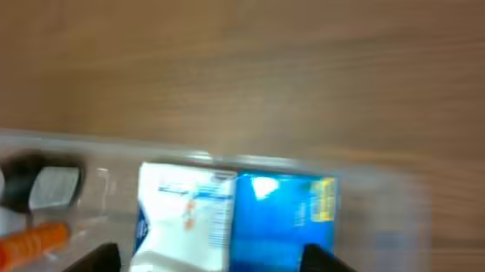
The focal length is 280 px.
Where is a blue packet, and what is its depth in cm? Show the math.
Location: (279, 227)
Edges: (231, 235), (333, 246)
Span in the image = sqrt((333 - 231)**2 + (246 - 235)**2) = 103 px
Real span ~ 8.2 cm
Distance = focal length * real span / span in the image = 280 * 8.2 / 103 = 22.3 cm
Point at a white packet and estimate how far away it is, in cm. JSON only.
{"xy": [182, 227], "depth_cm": 22.8}
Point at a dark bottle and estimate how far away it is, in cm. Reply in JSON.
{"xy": [25, 174], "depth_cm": 21.2}
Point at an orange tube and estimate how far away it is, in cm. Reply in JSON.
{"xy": [0, 253], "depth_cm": 19.9}
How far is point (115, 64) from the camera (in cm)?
28.6
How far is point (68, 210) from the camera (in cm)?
28.1
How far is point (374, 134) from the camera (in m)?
0.26
